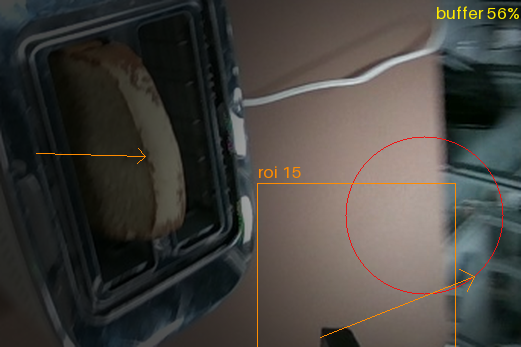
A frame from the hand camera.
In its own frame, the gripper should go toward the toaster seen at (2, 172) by 75 mm to the left and 25 mm up.
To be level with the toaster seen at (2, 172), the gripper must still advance 116 mm.
